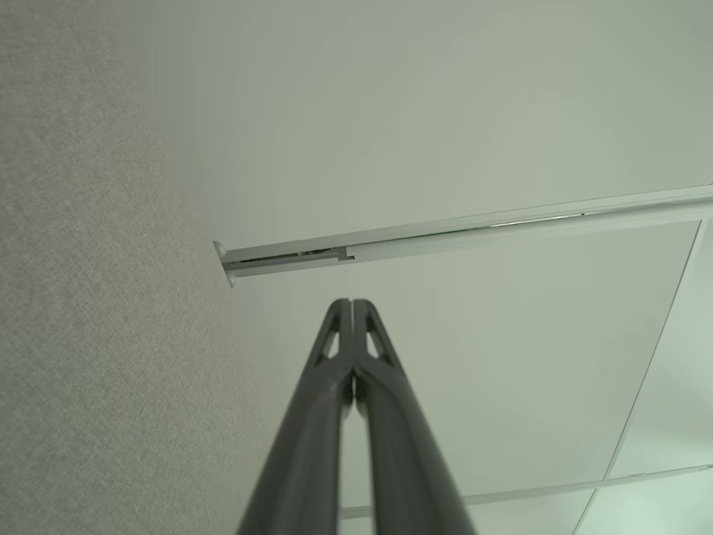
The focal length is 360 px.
Out of the spot at pixel [601, 48] and the spot at pixel [157, 198], which is closer in? Answer in JSON.
Answer: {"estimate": "spot at pixel [157, 198]"}
Need the closer of the spot at pixel [345, 73] and the spot at pixel [541, 281] to the camera. Answer in JSON.
Answer: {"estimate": "spot at pixel [345, 73]"}
How far into the scene is the spot at pixel [711, 284], counting from the camera? Report lengths in millimeters. Answer in JSON.
Answer: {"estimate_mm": 854}
